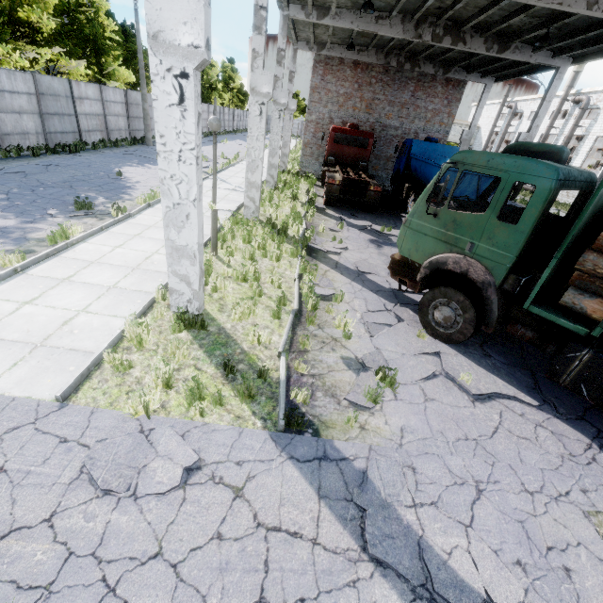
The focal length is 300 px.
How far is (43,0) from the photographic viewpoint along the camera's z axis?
62.3ft

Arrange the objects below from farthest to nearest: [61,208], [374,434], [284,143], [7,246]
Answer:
[284,143] → [61,208] → [7,246] → [374,434]

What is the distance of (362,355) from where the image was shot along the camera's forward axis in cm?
584

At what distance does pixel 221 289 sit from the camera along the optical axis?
7117 millimetres

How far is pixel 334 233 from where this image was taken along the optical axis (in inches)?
484

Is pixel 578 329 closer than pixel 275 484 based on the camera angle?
No

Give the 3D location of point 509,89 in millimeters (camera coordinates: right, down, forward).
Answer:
(31417, -31987, 45594)

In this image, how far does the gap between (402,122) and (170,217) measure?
2257 cm

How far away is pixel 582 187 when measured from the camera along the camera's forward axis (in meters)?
5.56

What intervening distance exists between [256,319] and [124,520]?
3857 mm

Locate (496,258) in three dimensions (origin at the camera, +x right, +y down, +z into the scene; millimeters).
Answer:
(3451, -760, 5348)

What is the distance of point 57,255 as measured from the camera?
24.2 ft

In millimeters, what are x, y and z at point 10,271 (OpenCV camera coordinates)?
(-6104, -623, 6332)

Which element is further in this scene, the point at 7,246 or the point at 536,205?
the point at 7,246

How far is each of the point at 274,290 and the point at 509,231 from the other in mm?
4916

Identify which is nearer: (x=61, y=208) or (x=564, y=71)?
(x=61, y=208)

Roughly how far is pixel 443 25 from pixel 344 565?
62.8 ft

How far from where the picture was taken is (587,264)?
430 centimetres

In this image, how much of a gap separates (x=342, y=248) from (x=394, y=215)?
757cm

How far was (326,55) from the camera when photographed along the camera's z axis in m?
20.2

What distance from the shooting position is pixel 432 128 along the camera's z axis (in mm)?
22078

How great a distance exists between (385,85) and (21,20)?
21.2m

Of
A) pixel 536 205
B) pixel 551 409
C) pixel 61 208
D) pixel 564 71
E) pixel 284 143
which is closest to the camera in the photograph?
pixel 536 205
